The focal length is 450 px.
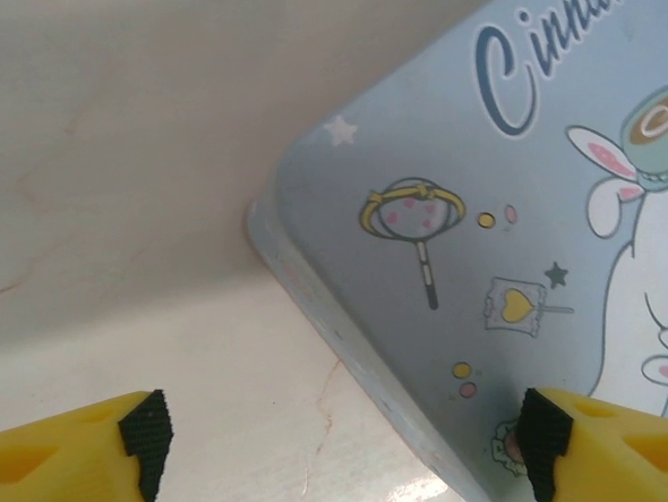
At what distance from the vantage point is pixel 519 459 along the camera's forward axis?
3.67 inches

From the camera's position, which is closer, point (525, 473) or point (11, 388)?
point (525, 473)

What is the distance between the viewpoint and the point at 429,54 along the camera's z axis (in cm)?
8.6

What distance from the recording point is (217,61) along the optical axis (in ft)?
0.488

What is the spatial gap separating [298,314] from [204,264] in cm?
3.6

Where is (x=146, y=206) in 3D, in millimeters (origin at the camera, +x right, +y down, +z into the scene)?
(-60, -14, 141)

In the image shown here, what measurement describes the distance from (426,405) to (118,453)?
0.057 meters

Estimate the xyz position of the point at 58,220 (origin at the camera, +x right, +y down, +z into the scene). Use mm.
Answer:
(-83, -9, 134)

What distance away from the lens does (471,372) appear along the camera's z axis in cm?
9.1

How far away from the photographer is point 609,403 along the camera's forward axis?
8.0cm

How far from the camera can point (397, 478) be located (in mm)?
164

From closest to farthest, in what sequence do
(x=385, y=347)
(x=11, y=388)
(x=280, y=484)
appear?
(x=385, y=347), (x=11, y=388), (x=280, y=484)

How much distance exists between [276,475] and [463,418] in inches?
3.39

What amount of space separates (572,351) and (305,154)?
72mm

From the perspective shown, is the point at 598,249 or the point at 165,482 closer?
the point at 598,249

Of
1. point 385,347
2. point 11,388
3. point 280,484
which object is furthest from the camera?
point 280,484

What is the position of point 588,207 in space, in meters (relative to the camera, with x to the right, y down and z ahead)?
(0.057, -0.010, 0.099)

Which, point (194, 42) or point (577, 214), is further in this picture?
point (194, 42)

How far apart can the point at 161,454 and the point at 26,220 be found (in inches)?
3.35

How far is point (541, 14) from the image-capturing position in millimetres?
95

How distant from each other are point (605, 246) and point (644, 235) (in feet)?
0.040

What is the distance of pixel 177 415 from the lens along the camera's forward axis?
0.465 ft

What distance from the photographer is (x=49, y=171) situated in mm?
133
